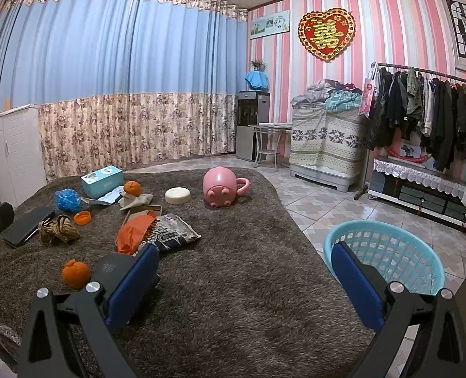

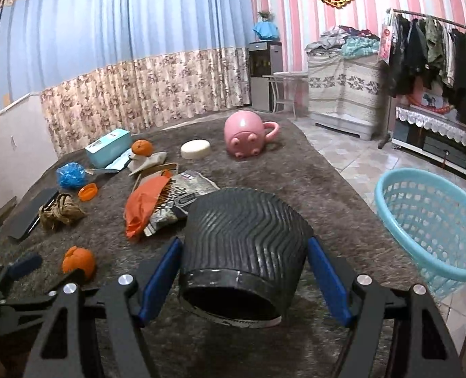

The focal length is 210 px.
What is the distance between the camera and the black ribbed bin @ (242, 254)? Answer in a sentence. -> The black ribbed bin @ (242, 254) lies at roughly 0.09m from the camera.
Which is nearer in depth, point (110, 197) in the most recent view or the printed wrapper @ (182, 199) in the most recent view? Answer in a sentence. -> Of point (110, 197) in the most recent view and the printed wrapper @ (182, 199) in the most recent view, nearest the camera position is the printed wrapper @ (182, 199) in the most recent view.
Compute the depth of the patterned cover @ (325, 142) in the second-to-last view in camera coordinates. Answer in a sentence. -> The depth of the patterned cover @ (325, 142) in the second-to-last view is 1.94m.
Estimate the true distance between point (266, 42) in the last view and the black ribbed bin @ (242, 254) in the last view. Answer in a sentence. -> The distance of point (266, 42) in the last view from the black ribbed bin @ (242, 254) in the last view is about 2.95m.
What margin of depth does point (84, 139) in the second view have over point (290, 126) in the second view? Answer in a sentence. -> The range offset of point (84, 139) in the second view beyond point (290, 126) in the second view is 1.43m.
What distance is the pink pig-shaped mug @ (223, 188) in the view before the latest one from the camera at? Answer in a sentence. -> The camera is separated from the pink pig-shaped mug @ (223, 188) in the view before the latest one by 0.44m.
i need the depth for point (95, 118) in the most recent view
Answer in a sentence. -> From where the picture was taken, point (95, 118) in the most recent view is about 1.92m away.
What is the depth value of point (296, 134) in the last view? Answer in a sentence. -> Looking through the camera, point (296, 134) in the last view is about 0.45m away.
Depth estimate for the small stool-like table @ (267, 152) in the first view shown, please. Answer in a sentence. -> The depth of the small stool-like table @ (267, 152) in the first view shown is 2.79m.
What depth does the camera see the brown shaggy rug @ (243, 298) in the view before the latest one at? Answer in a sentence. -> As far as I can tell, the brown shaggy rug @ (243, 298) in the view before the latest one is 0.23m from the camera.
